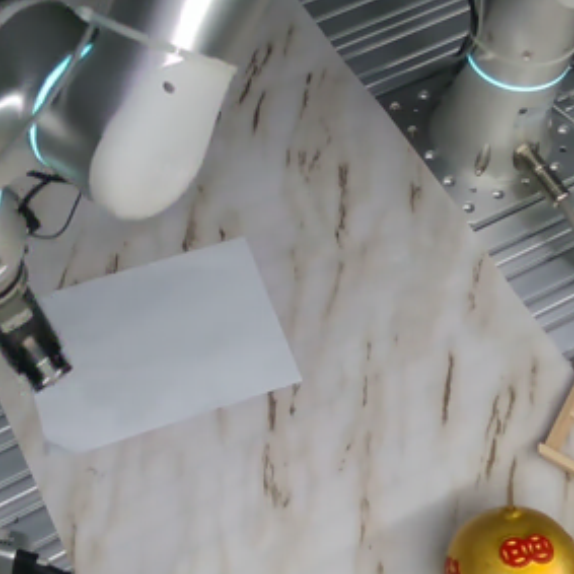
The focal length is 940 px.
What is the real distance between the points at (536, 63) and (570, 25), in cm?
5.8
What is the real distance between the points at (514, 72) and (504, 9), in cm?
8.1
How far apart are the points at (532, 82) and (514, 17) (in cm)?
9.5
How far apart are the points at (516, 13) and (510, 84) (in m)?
0.100
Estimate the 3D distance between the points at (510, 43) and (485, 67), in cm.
5.5
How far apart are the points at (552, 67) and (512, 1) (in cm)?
10.5
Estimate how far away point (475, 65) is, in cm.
108.8
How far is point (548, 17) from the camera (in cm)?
97.7
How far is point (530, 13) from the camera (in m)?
0.979
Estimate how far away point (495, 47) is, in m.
1.041
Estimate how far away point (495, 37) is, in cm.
103.1
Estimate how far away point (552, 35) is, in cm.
100.0
